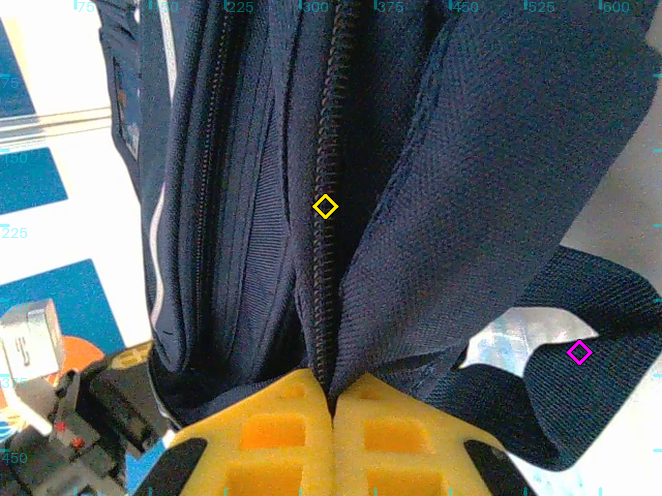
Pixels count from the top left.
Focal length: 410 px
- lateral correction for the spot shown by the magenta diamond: Right
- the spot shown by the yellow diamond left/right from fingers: 0.002 m left
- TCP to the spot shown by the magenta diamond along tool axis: 0.014 m
